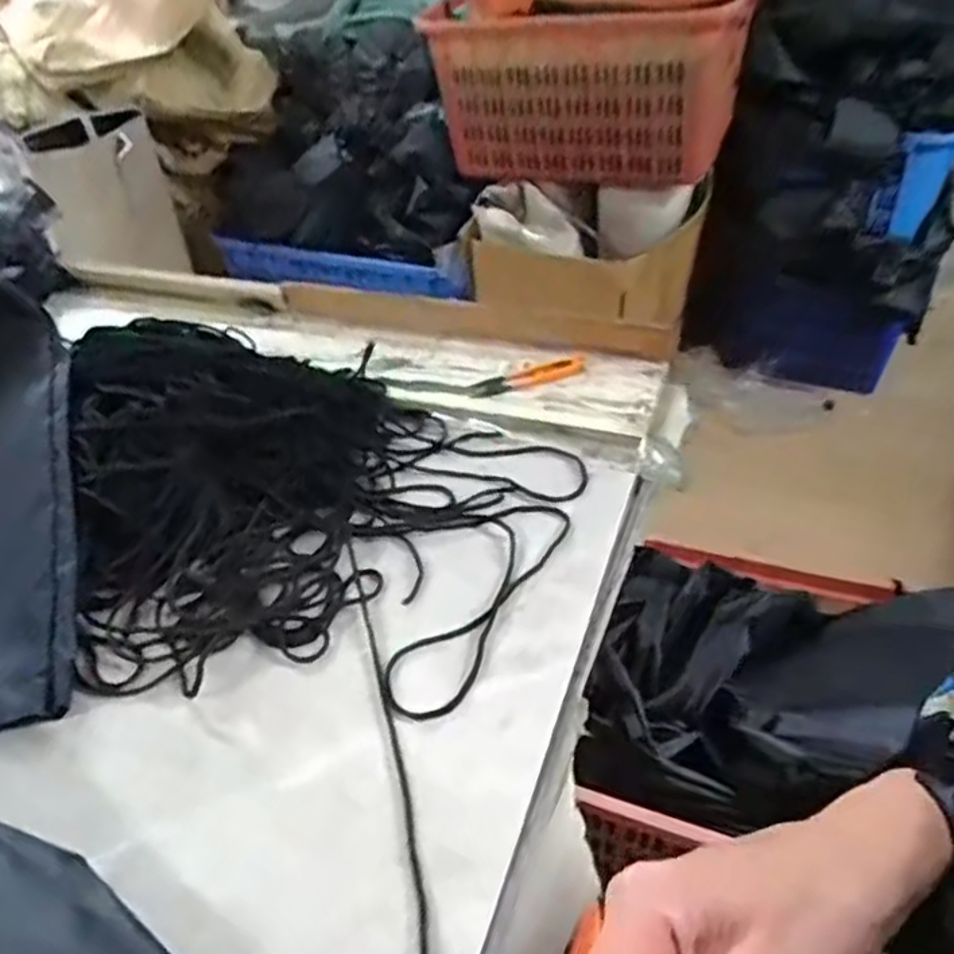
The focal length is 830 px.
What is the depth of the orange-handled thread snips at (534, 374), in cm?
70.4
